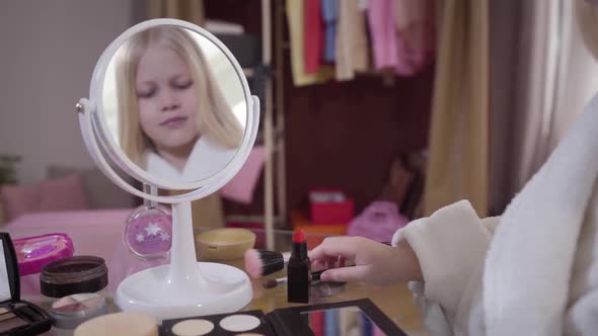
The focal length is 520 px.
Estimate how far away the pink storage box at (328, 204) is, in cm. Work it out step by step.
Endpoints: (309, 207), (354, 207)
Physical size ≈ 19.3 cm
Apparent size = 354 - 309 = 45 px
Distance from the camera = focal length * physical size / apparent size = 520 * 19.3 / 45 = 223.0 cm
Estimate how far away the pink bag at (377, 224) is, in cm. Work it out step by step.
Endpoints: (350, 221), (408, 221)
Physical size ≈ 23.1 cm
Apparent size = 408 - 350 = 58 px
Distance from the camera = focal length * physical size / apparent size = 520 * 23.1 / 58 = 207.1 cm
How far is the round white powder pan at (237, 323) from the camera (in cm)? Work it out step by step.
Endpoints: (219, 324), (261, 321)
Physical size ≈ 4.2 cm
Apparent size = sqrt((261 - 219)^2 + (324 - 321)^2) = 42 px
Distance from the camera = focal length * physical size / apparent size = 520 * 4.2 / 42 = 52.0 cm
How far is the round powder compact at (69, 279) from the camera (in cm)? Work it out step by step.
Endpoints: (39, 281), (108, 270)
Physical size ≈ 8.6 cm
Apparent size = sqrt((108 - 39)^2 + (281 - 270)^2) = 70 px
Distance from the camera = focal length * physical size / apparent size = 520 * 8.6 / 70 = 63.9 cm
